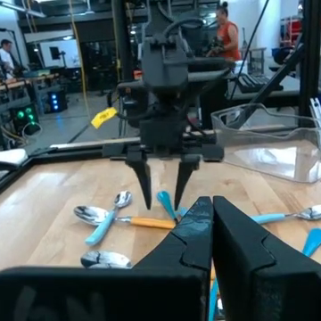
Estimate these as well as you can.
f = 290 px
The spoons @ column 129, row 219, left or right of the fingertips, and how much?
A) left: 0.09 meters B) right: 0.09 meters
A

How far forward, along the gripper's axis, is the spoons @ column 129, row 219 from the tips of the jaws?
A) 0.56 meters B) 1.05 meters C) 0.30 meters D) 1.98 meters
C

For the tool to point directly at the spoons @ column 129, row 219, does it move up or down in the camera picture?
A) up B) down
B

